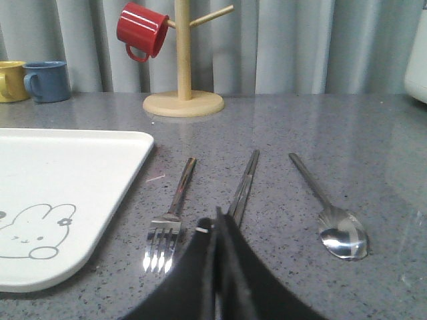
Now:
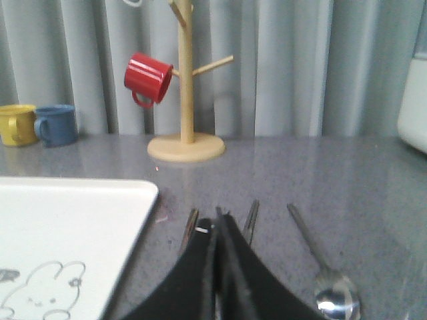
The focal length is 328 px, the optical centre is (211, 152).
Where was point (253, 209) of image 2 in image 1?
[253, 157]
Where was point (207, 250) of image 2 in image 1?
on the gripper
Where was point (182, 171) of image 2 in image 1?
[179, 125]
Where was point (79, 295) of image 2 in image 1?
[68, 233]
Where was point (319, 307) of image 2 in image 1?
[324, 243]
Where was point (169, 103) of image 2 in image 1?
[165, 59]
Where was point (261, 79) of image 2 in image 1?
[262, 32]
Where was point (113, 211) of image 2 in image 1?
[106, 159]
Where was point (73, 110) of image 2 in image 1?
[64, 65]
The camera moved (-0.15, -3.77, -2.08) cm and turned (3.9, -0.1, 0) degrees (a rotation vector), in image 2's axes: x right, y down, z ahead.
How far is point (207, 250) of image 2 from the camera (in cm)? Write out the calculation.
Same point in image 1: it moves with the camera, so can't triangulate
Depth by eye ≈ 8.9 cm
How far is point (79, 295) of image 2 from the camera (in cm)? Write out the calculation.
Same point in image 1: (68, 233)
Lens distortion: small
Without the rotation = (68, 233) rotated by (-3.9, 0.1, 0) degrees = (66, 257)
Disparity in y = 257 - 295 = -38 px
Pixels from centre = 257 - 152 = 105 px
Depth = (focal length × move down - pixels from centre × move ahead) / disparity = (328 × (-3.77) - 105 × (-2.08)) / (-38) = (-1236.56 - (-218.4)) / (-38) = -1018.16 / (-38) = 26.8 cm
